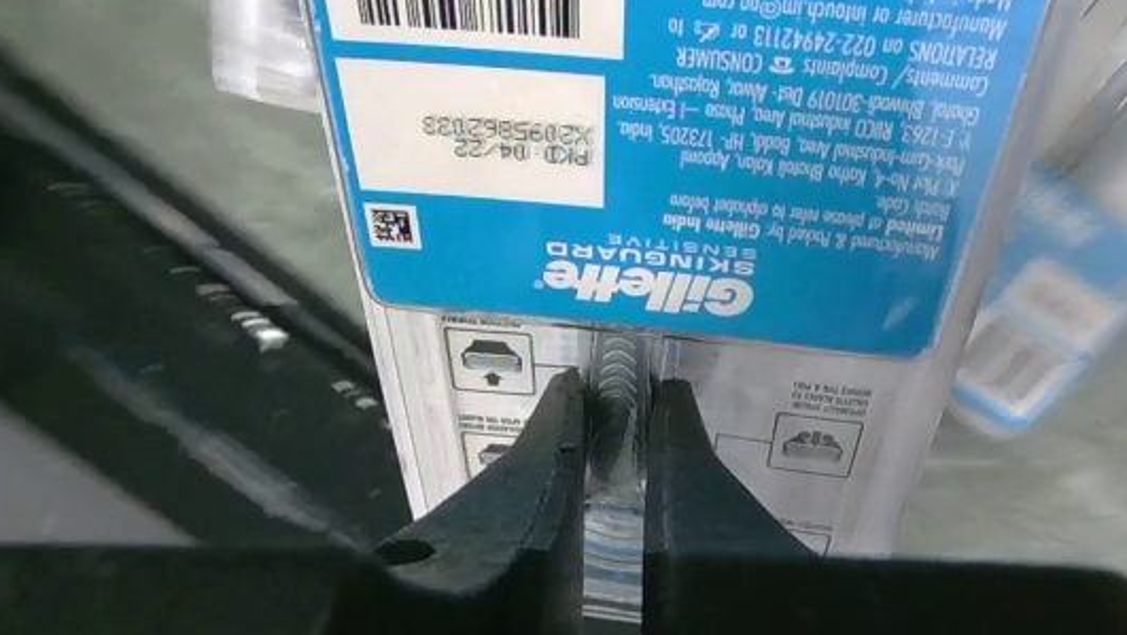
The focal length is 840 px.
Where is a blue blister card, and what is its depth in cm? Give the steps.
Position in the image: (675, 54)
Endpoints: (323, 73), (1026, 73)
Apparent span = 1026 - 323 = 703 px
Real span ~ 8.7 cm
Depth = focal length * real span / apparent span = 840 * 8.7 / 703 = 10.4 cm
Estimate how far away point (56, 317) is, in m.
0.335
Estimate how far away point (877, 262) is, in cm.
11.6
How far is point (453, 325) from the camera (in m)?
0.134
